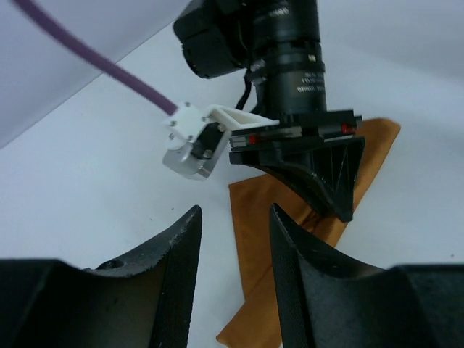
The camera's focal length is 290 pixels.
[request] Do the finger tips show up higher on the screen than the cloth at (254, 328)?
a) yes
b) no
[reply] a)
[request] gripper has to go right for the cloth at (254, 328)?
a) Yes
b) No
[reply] a)
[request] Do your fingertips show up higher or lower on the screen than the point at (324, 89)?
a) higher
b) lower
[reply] b)
